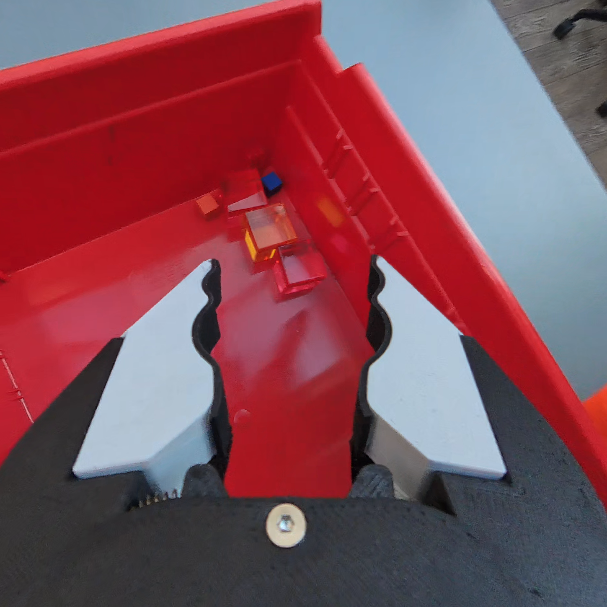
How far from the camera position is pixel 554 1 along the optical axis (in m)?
1.477

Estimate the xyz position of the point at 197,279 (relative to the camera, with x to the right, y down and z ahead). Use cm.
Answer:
(-3.7, -0.9, 11.5)

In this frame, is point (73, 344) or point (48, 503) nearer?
point (48, 503)

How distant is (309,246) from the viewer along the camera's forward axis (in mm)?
210

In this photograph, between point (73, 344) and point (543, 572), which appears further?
point (73, 344)

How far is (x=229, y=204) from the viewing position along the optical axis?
193mm

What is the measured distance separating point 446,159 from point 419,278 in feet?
0.499

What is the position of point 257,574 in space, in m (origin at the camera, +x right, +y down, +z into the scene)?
(-0.006, 0.036, 0.047)

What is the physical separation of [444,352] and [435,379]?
0.034 ft

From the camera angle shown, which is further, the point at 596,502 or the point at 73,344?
the point at 73,344

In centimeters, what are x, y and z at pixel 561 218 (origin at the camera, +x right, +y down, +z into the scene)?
(20.4, -6.9, 26.9)

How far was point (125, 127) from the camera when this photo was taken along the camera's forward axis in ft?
0.444

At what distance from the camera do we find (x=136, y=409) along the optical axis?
72mm

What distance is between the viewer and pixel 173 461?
67 millimetres

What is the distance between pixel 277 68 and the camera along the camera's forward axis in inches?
5.85

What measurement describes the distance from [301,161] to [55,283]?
0.501ft

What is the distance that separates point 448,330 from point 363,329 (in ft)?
0.409

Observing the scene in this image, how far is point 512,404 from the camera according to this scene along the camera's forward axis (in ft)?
0.244

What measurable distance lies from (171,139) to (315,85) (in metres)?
0.072

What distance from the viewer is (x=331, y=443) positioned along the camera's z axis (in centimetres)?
20.2
